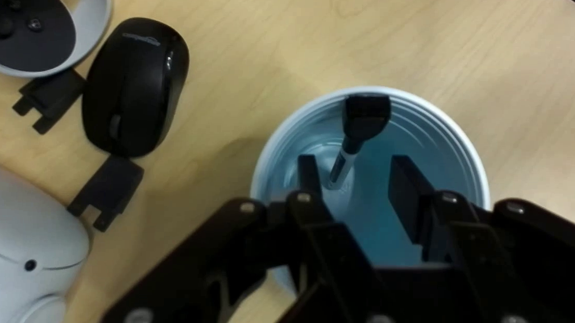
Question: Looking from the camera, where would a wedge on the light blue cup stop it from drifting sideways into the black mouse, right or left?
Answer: left

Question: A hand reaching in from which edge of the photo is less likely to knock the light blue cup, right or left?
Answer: left

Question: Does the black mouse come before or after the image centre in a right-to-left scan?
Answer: after

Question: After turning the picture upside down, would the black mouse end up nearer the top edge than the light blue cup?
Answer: no

